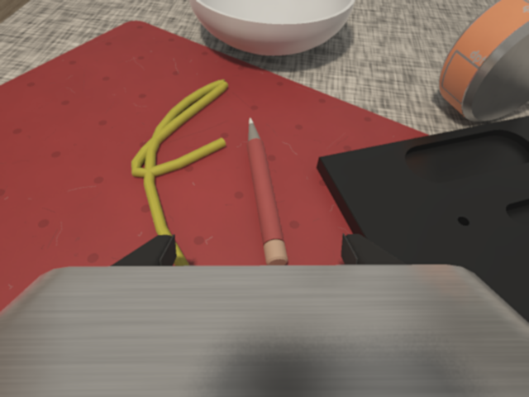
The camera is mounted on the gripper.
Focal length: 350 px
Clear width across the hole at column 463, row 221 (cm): 0.6
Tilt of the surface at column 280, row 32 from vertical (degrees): 6
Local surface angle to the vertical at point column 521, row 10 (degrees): 62
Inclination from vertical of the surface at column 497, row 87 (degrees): 0
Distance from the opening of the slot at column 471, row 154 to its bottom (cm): 0.6
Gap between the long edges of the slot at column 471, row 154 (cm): 3.3
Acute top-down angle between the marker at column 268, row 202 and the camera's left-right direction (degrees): 82
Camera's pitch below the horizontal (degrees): 51
